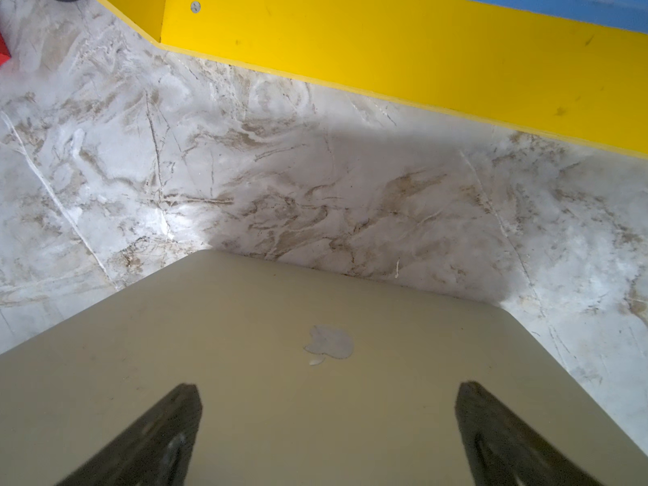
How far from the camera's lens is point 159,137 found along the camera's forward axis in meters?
0.289

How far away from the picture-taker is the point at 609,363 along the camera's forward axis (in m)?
0.250

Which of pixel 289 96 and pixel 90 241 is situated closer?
pixel 289 96

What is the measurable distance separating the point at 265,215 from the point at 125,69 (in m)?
0.204

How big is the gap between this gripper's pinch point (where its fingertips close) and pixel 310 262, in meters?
0.188

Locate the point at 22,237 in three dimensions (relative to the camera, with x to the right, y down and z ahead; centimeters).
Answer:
(-35.2, -0.6, 32.6)

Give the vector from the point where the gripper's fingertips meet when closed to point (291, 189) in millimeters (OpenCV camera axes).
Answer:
(-35, -101, 180)

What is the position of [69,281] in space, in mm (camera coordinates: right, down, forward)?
(-295, 42, 323)

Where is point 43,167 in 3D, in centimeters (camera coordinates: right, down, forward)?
(-31.6, -8.0, 31.3)

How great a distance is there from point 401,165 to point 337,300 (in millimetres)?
134

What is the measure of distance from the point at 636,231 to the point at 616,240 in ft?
0.055

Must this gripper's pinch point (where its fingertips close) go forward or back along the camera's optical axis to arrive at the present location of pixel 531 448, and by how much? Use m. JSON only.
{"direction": "back", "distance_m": 0.031}

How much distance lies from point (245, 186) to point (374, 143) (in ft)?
0.446

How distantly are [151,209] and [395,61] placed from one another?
283 mm

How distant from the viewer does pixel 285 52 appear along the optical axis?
25.3cm

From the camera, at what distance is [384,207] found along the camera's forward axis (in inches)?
10.41

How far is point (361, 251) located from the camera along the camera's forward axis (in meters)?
0.272

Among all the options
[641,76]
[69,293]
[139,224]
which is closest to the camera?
[641,76]

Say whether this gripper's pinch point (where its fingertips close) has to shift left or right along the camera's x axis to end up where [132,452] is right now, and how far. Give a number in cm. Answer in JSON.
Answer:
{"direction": "left", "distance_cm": 4.9}

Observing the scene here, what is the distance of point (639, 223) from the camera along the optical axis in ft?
0.769

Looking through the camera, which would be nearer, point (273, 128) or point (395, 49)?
point (395, 49)

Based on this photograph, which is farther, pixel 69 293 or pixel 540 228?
pixel 69 293

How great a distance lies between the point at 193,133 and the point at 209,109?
0.093 feet

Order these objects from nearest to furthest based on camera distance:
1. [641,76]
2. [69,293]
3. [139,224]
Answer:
[641,76] → [139,224] → [69,293]

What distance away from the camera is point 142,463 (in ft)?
0.231

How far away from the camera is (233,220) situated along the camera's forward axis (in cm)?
28.7

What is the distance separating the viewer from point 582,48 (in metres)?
0.217
